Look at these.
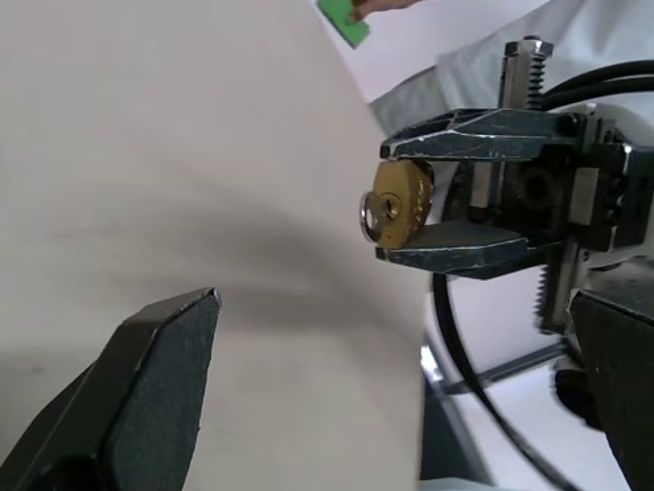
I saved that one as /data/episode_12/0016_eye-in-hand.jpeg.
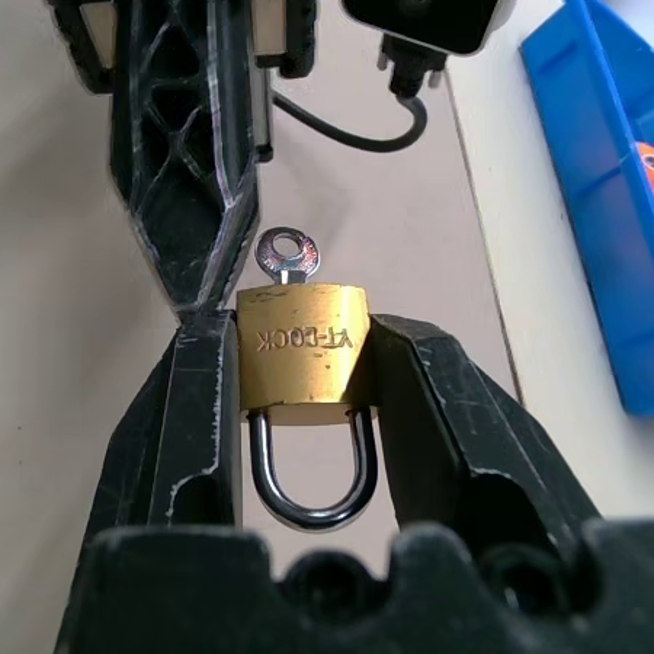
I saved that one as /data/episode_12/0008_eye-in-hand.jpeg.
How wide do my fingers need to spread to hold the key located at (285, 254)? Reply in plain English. Approximately 0.5 inches.
